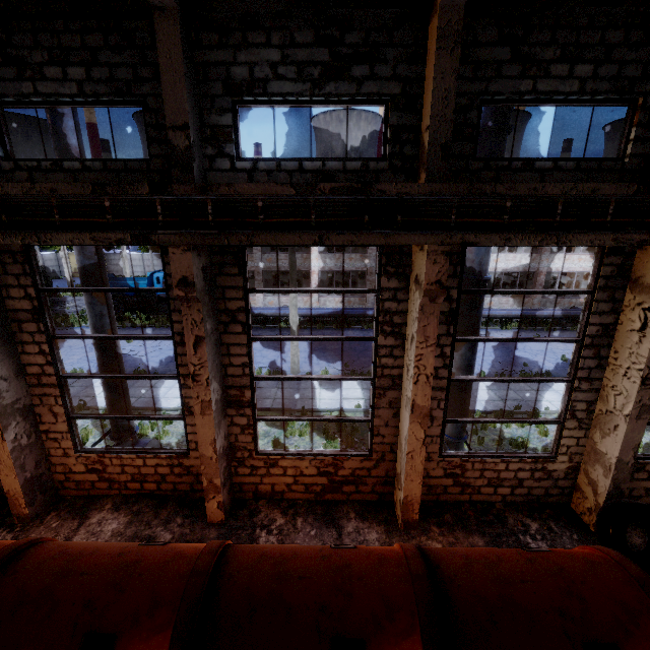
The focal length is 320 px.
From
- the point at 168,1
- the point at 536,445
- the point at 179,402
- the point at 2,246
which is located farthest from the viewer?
the point at 179,402

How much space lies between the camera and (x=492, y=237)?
18.3 feet

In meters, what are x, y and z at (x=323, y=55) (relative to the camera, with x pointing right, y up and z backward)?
(-0.03, 4.74, -5.71)

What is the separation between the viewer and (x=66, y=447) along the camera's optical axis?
8047 mm

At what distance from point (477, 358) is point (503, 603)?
16.4m

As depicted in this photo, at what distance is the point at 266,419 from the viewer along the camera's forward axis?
25.5 feet

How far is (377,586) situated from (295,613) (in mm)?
1110

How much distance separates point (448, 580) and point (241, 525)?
498 cm

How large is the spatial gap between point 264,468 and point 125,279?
29.1m

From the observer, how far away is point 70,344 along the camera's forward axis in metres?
21.1

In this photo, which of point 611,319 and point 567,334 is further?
point 567,334

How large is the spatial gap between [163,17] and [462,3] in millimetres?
4719

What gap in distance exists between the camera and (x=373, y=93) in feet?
19.2

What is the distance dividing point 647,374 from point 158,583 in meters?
9.19

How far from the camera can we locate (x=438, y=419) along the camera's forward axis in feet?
25.2

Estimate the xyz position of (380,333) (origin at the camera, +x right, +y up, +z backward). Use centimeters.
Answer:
(121, -19, -711)

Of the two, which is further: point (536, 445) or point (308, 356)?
point (308, 356)

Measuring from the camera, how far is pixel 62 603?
4168 mm

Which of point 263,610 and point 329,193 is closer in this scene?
point 263,610

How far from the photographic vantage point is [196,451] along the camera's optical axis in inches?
316

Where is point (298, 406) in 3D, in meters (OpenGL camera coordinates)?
(-1.14, -3.46, -13.74)

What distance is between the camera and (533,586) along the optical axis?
4.33m

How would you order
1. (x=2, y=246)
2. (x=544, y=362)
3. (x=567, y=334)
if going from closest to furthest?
(x=2, y=246)
(x=544, y=362)
(x=567, y=334)
